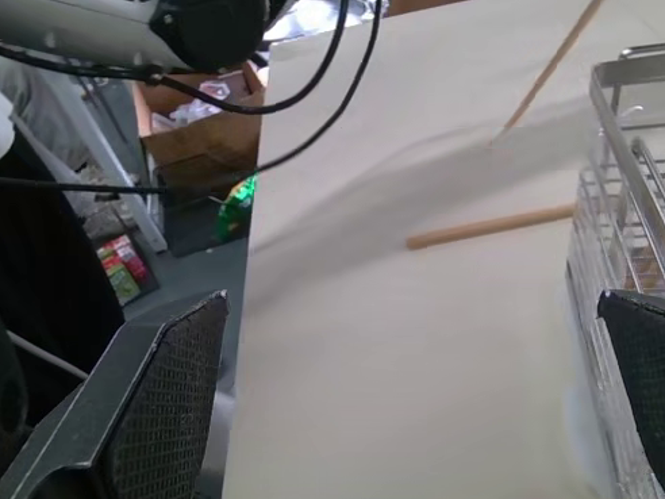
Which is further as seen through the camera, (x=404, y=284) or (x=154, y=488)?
(x=404, y=284)

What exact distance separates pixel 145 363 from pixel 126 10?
29.2 cm

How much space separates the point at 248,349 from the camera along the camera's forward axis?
13.80 inches

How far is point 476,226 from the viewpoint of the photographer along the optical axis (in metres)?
0.382

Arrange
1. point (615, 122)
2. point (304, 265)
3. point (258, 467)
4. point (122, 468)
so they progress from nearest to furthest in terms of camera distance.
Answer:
1. point (122, 468)
2. point (615, 122)
3. point (258, 467)
4. point (304, 265)

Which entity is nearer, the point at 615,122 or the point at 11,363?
the point at 615,122

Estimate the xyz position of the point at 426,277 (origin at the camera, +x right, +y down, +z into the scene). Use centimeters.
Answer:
(6.4, 2.0, 36.3)

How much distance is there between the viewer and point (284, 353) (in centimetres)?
34.1

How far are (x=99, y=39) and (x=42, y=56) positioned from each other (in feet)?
0.154

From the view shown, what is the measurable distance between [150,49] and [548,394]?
29.6 cm

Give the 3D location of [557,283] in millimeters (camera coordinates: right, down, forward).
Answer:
(143, 22, 337)

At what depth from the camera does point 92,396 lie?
0.062m

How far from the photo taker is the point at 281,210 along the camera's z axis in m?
0.448

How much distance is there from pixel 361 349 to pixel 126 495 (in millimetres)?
277

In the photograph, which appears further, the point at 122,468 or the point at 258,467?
the point at 258,467

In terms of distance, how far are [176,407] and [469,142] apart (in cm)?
42.7

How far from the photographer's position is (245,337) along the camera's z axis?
358 mm

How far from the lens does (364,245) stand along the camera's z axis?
399 millimetres

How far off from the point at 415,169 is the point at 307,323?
174 mm

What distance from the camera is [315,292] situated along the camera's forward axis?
37.4 cm

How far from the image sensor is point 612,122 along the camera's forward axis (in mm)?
207

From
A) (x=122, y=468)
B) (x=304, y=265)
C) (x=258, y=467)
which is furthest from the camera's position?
(x=304, y=265)

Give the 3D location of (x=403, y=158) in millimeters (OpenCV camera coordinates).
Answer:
(61, -77, 465)
